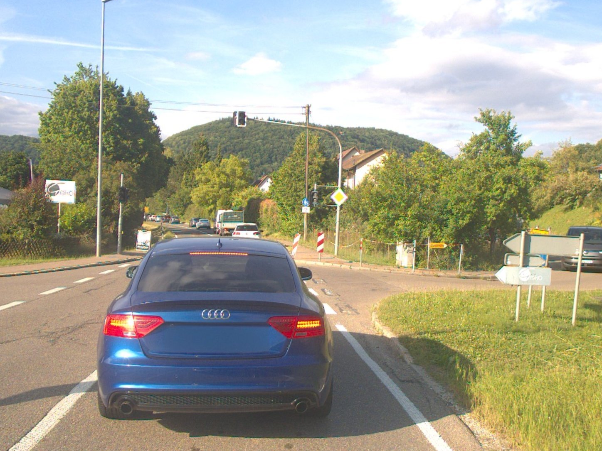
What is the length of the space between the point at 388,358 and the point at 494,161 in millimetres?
21911

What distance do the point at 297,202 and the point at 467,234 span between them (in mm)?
26406

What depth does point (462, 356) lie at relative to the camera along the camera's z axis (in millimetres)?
7882

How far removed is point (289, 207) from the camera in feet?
185

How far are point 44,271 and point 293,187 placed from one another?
33016 millimetres

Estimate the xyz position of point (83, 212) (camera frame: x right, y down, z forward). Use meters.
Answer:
(-12.63, -0.71, 38.54)

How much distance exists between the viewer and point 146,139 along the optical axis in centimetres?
7046

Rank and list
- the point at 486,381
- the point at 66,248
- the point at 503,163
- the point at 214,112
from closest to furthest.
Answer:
the point at 486,381
the point at 503,163
the point at 66,248
the point at 214,112

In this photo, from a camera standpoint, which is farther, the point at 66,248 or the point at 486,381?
the point at 66,248

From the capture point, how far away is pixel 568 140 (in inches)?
3166

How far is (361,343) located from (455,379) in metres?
2.20

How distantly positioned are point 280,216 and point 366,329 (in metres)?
49.4

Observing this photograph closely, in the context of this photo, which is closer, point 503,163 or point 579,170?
point 503,163

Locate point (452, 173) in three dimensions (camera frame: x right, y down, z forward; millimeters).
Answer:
(6494, -2133, 28952)

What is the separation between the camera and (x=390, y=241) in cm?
2969

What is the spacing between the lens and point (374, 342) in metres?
8.97

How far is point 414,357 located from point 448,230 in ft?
64.7

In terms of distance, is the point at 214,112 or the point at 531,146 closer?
the point at 531,146

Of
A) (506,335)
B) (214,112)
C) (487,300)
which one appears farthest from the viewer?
(214,112)

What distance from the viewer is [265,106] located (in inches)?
1965

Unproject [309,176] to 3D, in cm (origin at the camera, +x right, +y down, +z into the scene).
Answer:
(69, -370, 5351)

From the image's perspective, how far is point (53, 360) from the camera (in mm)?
7472

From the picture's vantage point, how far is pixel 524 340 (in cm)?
927
